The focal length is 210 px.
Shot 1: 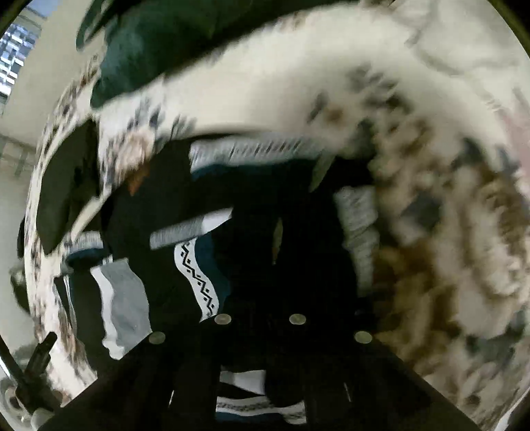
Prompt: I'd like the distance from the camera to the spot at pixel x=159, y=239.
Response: Approx. 199 millimetres.

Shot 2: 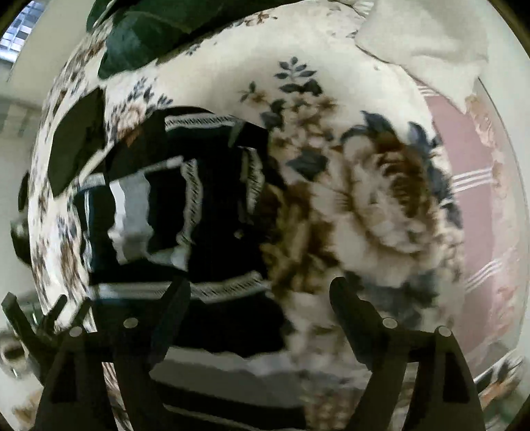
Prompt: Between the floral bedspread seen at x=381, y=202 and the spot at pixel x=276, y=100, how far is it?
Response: Approx. 210 millimetres.

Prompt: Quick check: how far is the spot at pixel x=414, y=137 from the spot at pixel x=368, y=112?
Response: Approx. 77 millimetres.

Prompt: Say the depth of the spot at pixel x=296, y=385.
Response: Approx. 248 millimetres.

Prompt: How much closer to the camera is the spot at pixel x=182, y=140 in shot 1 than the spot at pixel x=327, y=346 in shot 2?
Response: 34 millimetres.

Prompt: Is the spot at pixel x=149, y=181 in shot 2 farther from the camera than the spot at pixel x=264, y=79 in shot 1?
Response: Yes.

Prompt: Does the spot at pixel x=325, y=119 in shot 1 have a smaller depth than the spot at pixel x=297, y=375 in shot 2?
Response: Yes.

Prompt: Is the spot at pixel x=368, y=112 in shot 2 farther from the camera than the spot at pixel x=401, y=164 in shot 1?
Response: Yes.

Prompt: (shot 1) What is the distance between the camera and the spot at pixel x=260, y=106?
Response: Approx. 215 millimetres.

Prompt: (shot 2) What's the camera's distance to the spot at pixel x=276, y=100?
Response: Approx. 286 millimetres.

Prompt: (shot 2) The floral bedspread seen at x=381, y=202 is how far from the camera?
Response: Approx. 249 millimetres.

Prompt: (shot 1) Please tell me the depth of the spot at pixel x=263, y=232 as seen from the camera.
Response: Approx. 174 millimetres.

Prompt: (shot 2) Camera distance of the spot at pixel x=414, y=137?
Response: Approx. 234 millimetres.

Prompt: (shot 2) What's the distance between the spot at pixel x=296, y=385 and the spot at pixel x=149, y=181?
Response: Approx. 403 millimetres.

